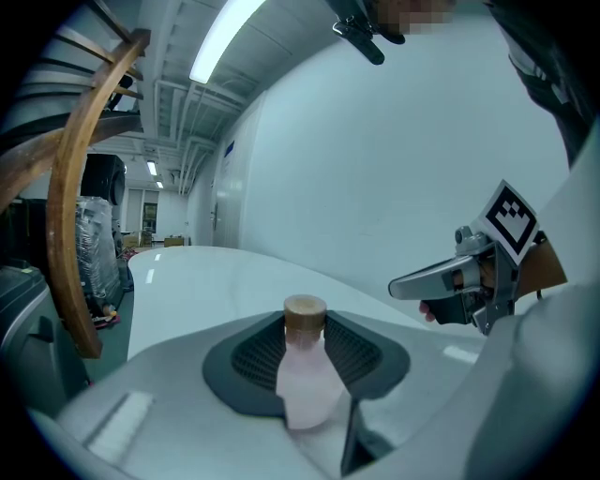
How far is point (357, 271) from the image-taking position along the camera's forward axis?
0.425 metres

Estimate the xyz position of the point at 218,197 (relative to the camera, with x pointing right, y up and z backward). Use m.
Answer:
(-0.954, 0.505, -1.465)

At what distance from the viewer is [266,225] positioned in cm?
75.9

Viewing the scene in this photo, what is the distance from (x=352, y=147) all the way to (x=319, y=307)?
0.528 meters

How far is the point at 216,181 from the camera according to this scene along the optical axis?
5.092 ft

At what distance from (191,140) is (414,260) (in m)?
2.851

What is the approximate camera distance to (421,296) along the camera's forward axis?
0.121 meters

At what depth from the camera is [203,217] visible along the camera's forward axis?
6.727 ft

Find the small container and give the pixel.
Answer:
[305, 367]

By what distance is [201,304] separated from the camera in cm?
23.5

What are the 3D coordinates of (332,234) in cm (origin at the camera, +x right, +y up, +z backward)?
(10.7, 2.2, -49.0)

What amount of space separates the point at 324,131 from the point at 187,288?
28.23 inches

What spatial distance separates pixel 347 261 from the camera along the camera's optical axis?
0.451 metres

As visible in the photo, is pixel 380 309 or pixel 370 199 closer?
pixel 380 309

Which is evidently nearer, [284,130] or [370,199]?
[370,199]

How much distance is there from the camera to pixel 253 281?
1.270 feet

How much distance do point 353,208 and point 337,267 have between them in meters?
0.206

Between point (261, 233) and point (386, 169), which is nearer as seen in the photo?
point (386, 169)
